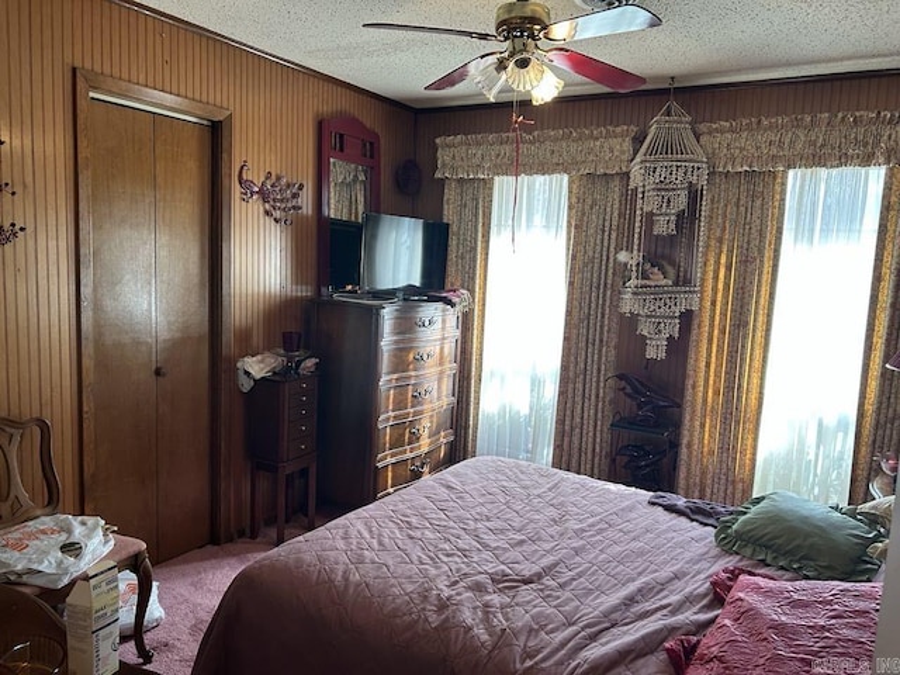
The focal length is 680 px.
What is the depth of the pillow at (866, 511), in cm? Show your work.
Edges: (844, 511), (892, 511)
Actual size ~ 17.1 cm
Size in the image = 892 - 844 = 48 px
Distance from the camera = focal length * actual size / size in the image = 680 * 17.1 / 48 = 242.3 cm
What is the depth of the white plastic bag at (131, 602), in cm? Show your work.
Edges: (128, 569), (128, 636)
Actual size ~ 28.1 cm
Size in the image = 636 - 569 = 67 px
Distance from the camera = focal length * actual size / size in the image = 680 * 28.1 / 67 = 285.2 cm
